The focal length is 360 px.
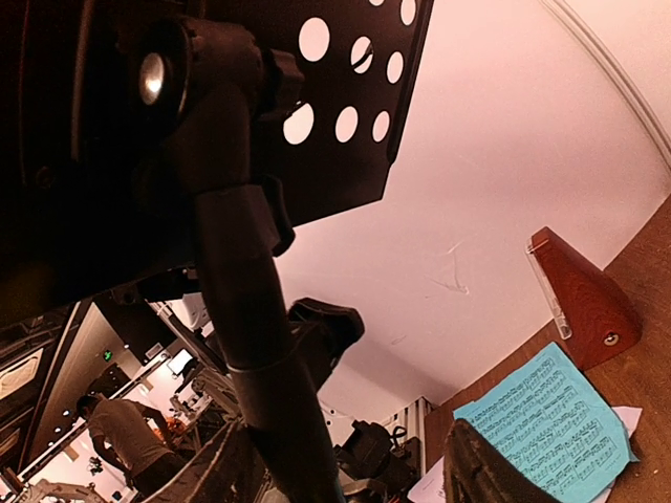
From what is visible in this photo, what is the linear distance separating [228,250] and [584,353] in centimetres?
48.7

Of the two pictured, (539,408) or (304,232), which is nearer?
(539,408)

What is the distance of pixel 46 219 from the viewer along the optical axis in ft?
0.267

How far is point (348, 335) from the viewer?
11.7 cm

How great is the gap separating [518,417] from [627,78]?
63.0 centimetres

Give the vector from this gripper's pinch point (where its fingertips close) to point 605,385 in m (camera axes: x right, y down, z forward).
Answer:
(0.337, 0.119, 0.252)

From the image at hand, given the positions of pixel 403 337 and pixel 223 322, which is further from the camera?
pixel 403 337

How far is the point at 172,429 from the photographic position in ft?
9.911

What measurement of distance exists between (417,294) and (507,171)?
27.9 centimetres

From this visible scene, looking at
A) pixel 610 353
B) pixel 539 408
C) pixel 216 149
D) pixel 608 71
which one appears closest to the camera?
pixel 216 149

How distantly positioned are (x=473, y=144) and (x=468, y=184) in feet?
0.237

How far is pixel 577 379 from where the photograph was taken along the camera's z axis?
0.390 metres

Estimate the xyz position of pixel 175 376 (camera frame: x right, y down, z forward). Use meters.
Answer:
(-1.910, 1.475, 3.640)

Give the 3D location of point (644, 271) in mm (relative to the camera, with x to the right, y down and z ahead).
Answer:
(474, 35, 414)

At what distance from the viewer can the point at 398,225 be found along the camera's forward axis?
62.4cm

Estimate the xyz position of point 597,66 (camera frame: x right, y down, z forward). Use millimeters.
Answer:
(484, -345, 488)

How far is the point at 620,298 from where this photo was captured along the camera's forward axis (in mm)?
360

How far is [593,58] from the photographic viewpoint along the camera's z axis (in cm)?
48.2

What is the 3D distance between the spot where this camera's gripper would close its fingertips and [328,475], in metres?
0.017

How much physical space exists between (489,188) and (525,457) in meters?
0.434

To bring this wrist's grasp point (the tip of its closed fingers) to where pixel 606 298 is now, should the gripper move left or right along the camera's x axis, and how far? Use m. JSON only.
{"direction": "right", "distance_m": 0.329}

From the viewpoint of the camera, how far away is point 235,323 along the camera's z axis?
0.271ft

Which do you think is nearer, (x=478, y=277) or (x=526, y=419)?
(x=526, y=419)

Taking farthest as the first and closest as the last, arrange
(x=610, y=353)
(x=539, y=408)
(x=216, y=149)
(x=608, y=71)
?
1. (x=608, y=71)
2. (x=539, y=408)
3. (x=610, y=353)
4. (x=216, y=149)

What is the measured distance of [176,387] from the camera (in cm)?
354.5

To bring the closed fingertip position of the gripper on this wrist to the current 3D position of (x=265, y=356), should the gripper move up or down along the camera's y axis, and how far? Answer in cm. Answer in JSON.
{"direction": "up", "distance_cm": 2.8}

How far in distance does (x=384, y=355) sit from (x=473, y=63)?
57.7 cm
